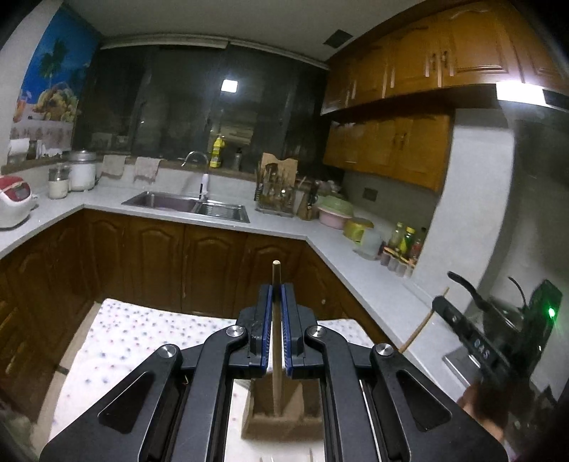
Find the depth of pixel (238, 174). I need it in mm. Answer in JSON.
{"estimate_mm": 1618}
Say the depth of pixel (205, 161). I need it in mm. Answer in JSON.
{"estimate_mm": 1542}
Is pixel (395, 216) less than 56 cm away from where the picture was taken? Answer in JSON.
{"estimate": false}
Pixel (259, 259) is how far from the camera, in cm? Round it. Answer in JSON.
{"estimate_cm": 130}
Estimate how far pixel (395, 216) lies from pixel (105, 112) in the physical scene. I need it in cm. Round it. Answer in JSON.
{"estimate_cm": 251}
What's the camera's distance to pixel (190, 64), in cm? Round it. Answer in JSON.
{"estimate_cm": 137}
